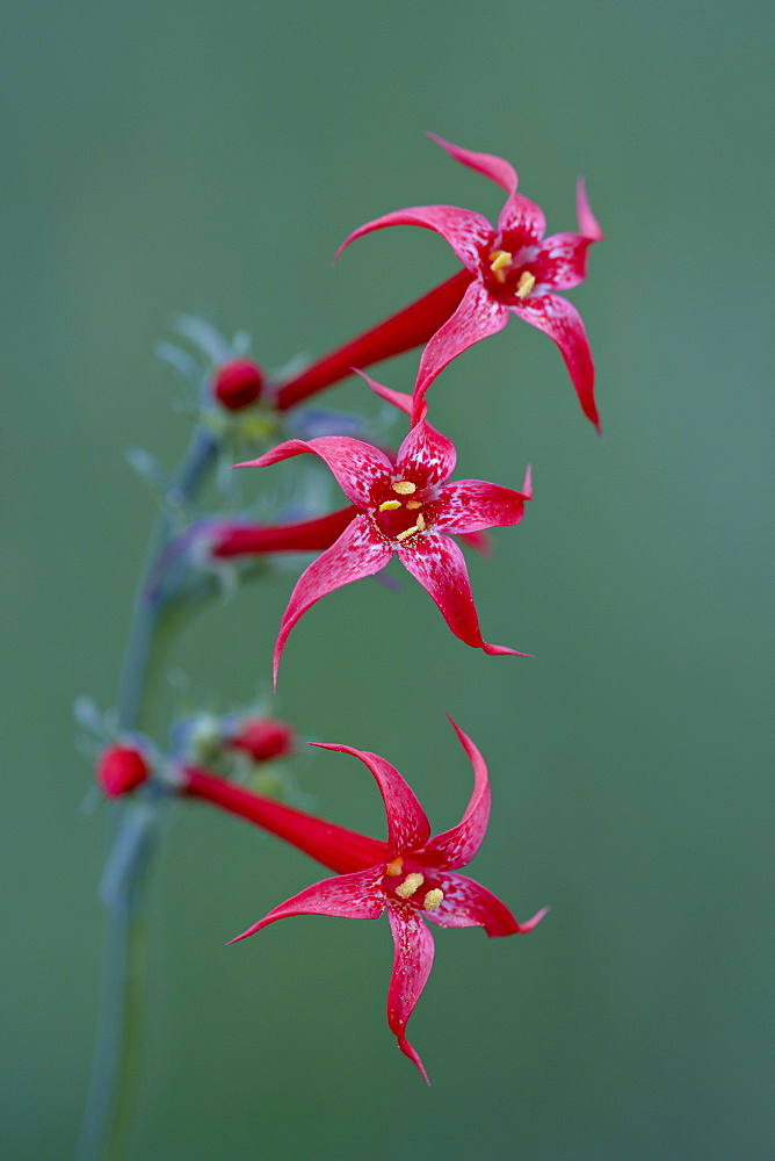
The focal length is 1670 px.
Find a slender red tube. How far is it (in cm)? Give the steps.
Location: (289, 824)
Endpoints: (182, 773), (386, 862)
Span in the image = √((386 − 182)² + (862 − 773)²) = 223 px
Physical span ≈ 1.9 cm
Distance from the camera = focal length × physical span / span in the image = 1670 × 1.9 / 223 = 14.2 cm
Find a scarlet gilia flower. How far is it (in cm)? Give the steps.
Location: (385, 872)
Endpoints: (183, 771), (524, 931)
Span in the image = √((524 − 183)² + (931 − 771)²) = 377 px
Physical span ≈ 3.0 cm
Distance from the camera = focal length × physical span / span in the image = 1670 × 3.0 / 377 = 13.3 cm
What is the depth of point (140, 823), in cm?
17.2
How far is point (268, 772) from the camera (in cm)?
18.4
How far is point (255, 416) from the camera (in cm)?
16.5
